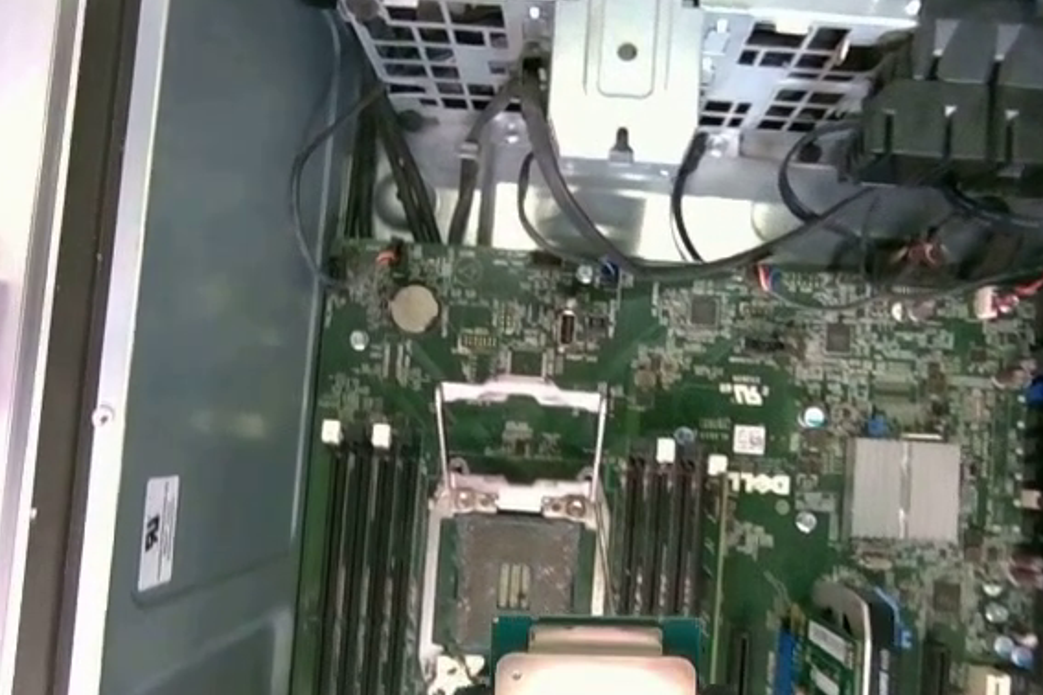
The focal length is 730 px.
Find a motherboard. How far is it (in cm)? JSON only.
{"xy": [549, 440], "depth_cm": 31.0}
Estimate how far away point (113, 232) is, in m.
0.16
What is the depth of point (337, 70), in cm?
31.2
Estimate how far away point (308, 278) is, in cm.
29.9
